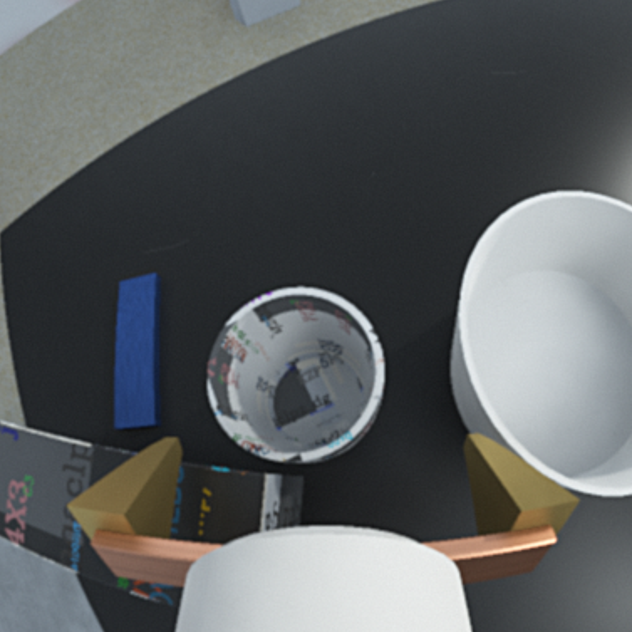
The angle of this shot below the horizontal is 66°.
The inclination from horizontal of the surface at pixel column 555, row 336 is 0°.
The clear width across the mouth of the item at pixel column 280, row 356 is 66 mm.
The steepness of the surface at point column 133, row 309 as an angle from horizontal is 0°.
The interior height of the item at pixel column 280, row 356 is 65 mm.
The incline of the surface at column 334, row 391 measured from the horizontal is 0°.
